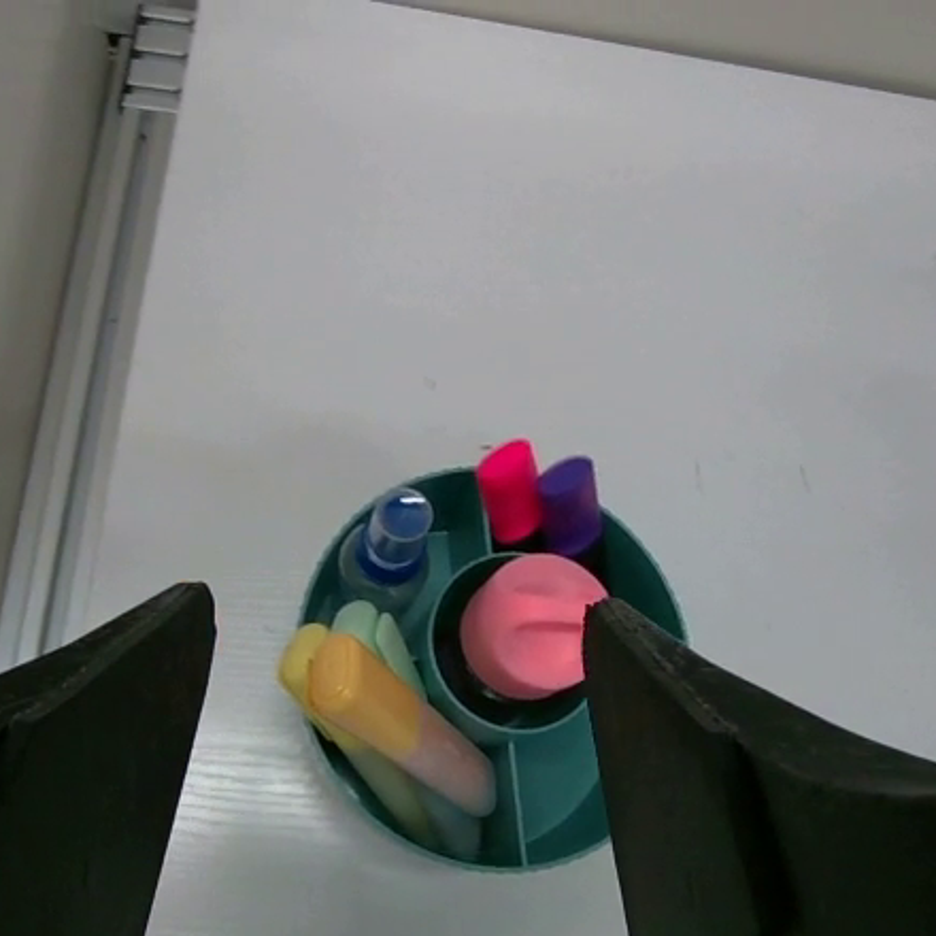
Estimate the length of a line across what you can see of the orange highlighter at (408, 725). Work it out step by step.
Physical size ≈ 2.0 cm
Edges: (383, 753), (427, 704)
Size in pixels = sqrt((427 - 383)^2 + (753 - 704)^2) = 66 px
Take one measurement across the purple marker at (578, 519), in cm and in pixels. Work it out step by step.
Physical size ≈ 2.4 cm
Edges: (542, 523), (603, 517)
Size in pixels = sqrt((603 - 542)^2 + (523 - 517)^2) = 61 px
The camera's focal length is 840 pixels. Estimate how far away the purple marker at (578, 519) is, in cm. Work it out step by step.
Distance from the camera = focal length * physical size / size in pixels = 840 * 2.4 / 61 = 33.0 cm
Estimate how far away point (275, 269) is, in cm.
45.9
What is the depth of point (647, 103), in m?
0.552
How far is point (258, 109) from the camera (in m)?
0.497
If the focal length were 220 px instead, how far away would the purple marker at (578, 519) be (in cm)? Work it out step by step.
Distance from the camera = focal length * physical size / size in pixels = 220 * 2.4 / 61 = 8.7 cm
